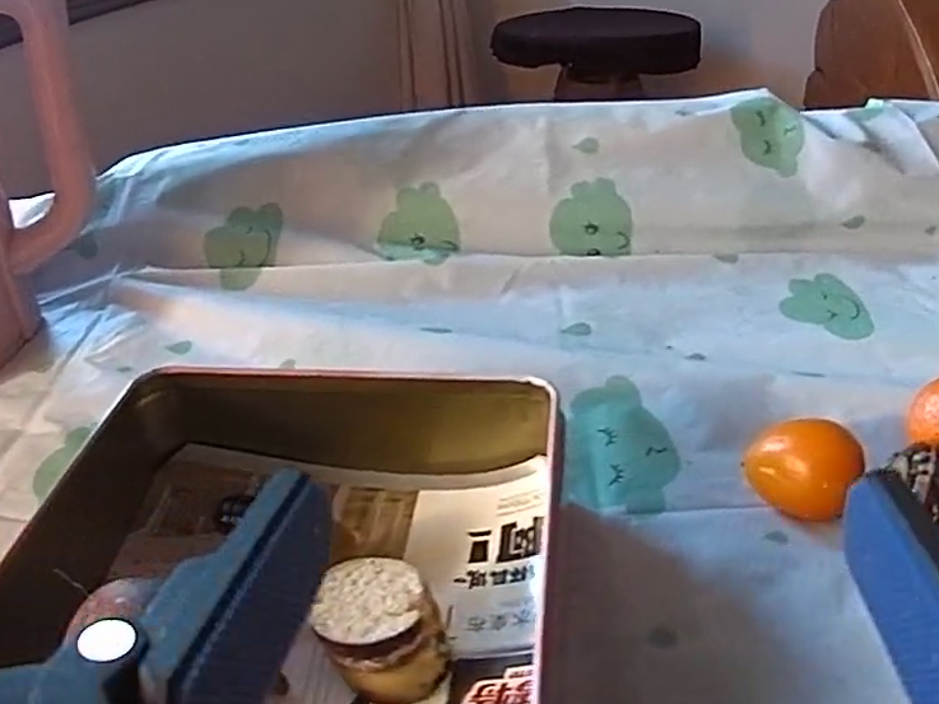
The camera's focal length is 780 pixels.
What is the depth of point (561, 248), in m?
0.418
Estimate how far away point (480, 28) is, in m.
2.504
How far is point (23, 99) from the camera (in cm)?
100.9
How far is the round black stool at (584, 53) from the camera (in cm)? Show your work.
Actual span ≈ 57.5 cm
Endpoints: (492, 53), (700, 53)
Apparent span = 700 - 492 = 208 px
Distance = focal length · actual span / apparent span = 780 · 57.5 / 208 = 215.6 cm
